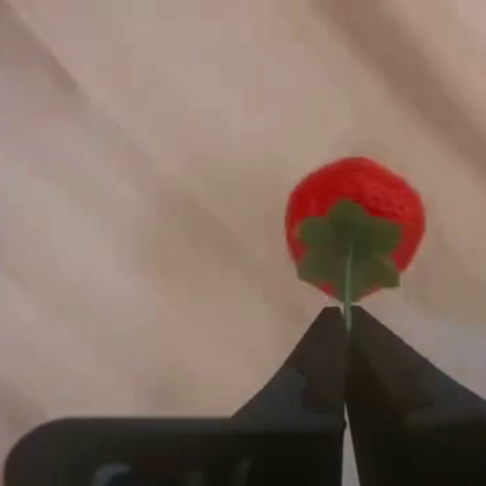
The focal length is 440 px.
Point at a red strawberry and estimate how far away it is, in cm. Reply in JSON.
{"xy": [355, 208], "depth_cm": 12.1}
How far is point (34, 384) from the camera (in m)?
0.223
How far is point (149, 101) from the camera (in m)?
0.210
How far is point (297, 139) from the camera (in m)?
0.224
